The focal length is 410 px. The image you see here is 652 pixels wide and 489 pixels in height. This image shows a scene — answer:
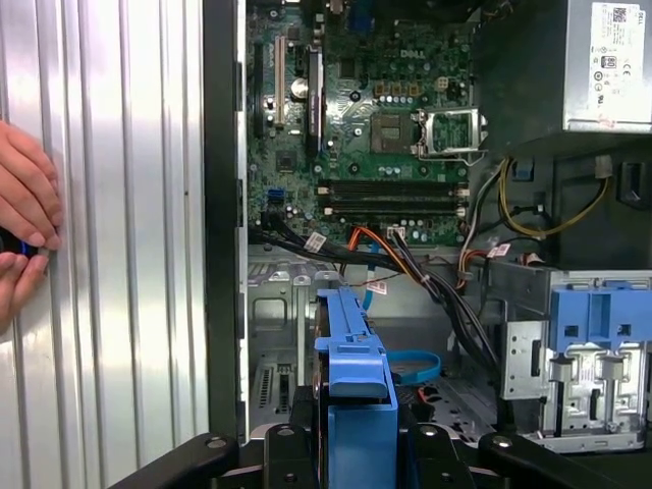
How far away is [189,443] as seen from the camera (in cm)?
10.5

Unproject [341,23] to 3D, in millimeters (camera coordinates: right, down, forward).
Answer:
(19, -232, 414)

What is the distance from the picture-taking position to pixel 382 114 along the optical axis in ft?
1.39

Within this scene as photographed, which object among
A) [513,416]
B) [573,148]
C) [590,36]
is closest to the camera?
[590,36]

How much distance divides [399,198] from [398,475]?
0.34 meters

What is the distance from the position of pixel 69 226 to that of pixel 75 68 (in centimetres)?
16.3

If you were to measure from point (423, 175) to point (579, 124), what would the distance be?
0.522ft

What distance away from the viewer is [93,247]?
0.43 metres

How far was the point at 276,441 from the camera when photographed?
10.3 cm

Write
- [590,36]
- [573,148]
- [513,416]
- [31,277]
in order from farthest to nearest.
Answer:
[31,277] → [573,148] → [513,416] → [590,36]

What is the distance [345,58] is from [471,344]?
0.31m

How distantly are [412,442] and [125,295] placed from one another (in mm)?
402

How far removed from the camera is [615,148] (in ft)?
1.15

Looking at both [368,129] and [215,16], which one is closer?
[215,16]

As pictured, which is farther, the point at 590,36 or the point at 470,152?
the point at 470,152

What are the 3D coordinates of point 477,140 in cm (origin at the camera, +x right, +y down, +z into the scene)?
(15.7, -11.2, 41.2)

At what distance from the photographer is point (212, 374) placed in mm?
270

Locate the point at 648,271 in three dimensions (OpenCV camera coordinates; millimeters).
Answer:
(247, 17, 303)

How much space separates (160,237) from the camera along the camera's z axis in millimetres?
432

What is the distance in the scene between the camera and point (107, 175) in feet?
1.39

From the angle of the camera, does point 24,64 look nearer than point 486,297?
No

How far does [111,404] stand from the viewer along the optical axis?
0.44 m

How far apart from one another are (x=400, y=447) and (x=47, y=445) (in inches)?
18.73
